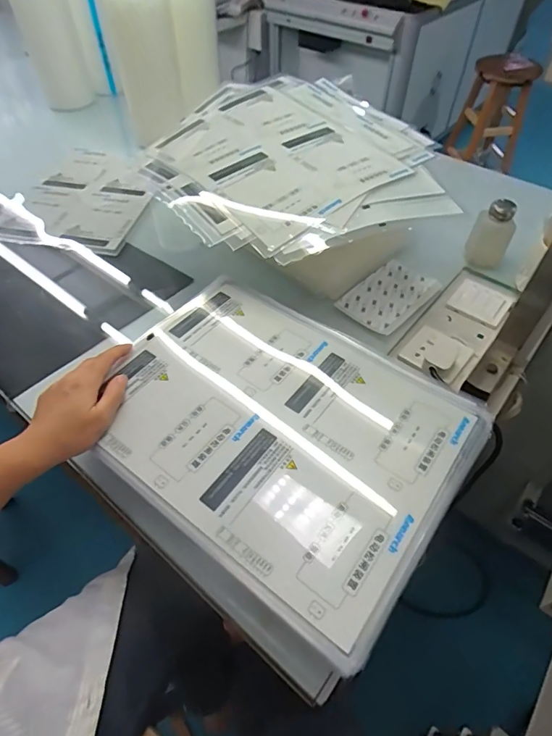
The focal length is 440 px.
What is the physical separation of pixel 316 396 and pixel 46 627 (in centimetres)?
40.9

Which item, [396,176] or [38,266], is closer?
[396,176]

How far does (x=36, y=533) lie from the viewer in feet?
4.078

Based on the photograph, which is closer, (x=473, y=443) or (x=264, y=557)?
(x=264, y=557)

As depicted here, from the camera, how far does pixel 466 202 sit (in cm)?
98.6

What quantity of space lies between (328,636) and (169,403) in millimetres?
271

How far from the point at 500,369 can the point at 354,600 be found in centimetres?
40.2

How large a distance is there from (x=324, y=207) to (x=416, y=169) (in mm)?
181

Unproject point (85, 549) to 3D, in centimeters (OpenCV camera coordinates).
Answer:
(-56.1, 53.5, 128.3)

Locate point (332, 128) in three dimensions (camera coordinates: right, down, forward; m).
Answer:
(0.092, -0.386, 0.702)

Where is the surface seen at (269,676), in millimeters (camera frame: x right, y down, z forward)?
(-11, 535, 753)

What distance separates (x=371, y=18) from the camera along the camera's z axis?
1.993 metres

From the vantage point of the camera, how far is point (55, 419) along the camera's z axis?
432 mm

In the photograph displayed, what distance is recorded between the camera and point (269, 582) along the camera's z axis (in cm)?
36.8

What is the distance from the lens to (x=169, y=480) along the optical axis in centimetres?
42.4

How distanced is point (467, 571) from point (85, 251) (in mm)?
1914

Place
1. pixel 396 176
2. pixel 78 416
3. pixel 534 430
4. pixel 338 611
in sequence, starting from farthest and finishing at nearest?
pixel 534 430 → pixel 396 176 → pixel 78 416 → pixel 338 611

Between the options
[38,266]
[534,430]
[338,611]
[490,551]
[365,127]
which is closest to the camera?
[338,611]

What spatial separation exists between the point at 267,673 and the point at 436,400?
1.947 feet

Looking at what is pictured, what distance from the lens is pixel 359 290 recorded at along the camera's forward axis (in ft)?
2.437

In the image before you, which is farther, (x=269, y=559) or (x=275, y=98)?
(x=275, y=98)

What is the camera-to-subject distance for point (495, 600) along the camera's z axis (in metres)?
1.094

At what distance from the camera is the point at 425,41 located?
214.2 cm
